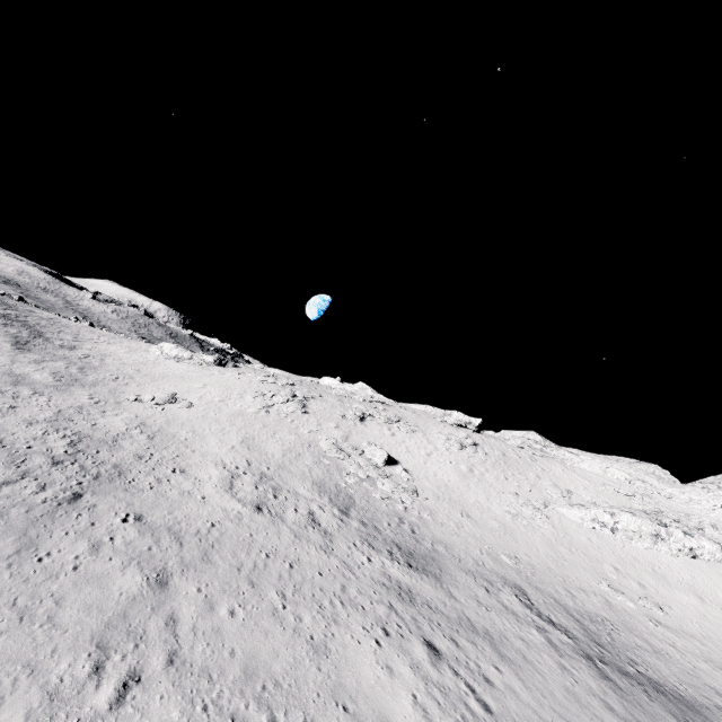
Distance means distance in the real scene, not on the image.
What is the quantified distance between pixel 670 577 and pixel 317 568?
2848 cm

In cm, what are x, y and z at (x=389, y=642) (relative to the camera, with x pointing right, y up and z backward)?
(105, -1029, -1320)

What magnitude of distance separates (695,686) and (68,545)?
92.5ft

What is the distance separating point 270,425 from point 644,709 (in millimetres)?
29771

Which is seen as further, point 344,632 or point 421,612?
point 421,612

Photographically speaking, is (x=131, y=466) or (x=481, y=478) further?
(x=481, y=478)

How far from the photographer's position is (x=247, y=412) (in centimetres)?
3722

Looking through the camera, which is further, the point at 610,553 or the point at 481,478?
the point at 481,478

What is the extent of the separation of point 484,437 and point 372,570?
3395 cm

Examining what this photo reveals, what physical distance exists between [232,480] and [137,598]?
38.9 feet

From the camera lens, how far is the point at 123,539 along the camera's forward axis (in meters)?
14.2

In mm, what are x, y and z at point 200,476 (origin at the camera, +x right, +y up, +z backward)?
(-9957, -7162, -22359)

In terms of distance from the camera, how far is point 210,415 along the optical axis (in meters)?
34.5

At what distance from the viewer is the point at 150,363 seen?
4866 centimetres

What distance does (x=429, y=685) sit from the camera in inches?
463

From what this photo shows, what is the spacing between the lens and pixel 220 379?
4728 centimetres

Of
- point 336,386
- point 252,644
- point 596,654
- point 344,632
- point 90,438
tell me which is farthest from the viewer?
point 336,386

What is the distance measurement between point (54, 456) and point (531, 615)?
26.3m

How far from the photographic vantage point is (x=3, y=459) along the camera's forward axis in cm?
1692

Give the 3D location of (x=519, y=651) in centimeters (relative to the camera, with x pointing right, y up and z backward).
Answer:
(672, -1232, -1530)

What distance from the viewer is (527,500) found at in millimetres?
33938

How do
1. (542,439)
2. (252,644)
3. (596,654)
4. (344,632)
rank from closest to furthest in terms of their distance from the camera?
(252,644) < (344,632) < (596,654) < (542,439)

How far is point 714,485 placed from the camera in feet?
141
